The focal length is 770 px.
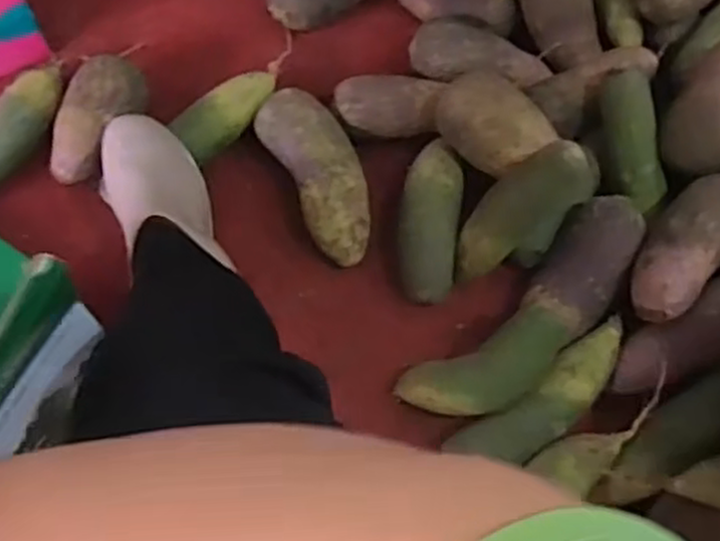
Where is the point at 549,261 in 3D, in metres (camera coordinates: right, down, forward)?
(0.189, -0.008, 0.763)

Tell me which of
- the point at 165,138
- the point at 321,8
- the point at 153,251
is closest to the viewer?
the point at 153,251

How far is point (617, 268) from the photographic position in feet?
2.437

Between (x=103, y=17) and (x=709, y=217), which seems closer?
(x=709, y=217)

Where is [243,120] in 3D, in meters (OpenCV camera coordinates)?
(-0.123, -0.158, 0.811)

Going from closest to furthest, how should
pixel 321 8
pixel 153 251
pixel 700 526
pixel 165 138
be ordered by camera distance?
pixel 153 251
pixel 700 526
pixel 165 138
pixel 321 8

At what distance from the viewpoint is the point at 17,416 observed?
1.333 ft

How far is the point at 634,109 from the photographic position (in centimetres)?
76.6

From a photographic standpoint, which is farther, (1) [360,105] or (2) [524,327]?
(1) [360,105]

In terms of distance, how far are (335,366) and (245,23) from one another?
0.432m

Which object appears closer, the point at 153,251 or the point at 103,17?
the point at 153,251

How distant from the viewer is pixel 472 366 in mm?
703

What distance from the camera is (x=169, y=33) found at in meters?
0.909

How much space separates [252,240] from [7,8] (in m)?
0.348

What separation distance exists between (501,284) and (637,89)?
0.774 ft

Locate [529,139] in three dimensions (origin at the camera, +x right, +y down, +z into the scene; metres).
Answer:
(0.166, -0.128, 0.752)

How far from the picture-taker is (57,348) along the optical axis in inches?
16.16

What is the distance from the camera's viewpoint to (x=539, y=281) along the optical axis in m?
0.760

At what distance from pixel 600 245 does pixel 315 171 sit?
28.6 centimetres

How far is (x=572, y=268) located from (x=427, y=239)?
5.67 inches

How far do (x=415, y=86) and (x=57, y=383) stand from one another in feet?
1.683

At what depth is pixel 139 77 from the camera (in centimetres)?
80.3

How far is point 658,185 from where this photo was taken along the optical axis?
784 millimetres
